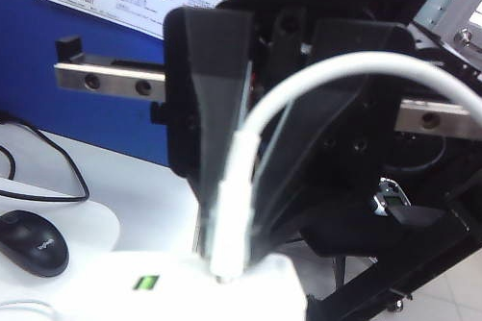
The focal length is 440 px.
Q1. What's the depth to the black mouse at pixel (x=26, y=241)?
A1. 0.517 m.

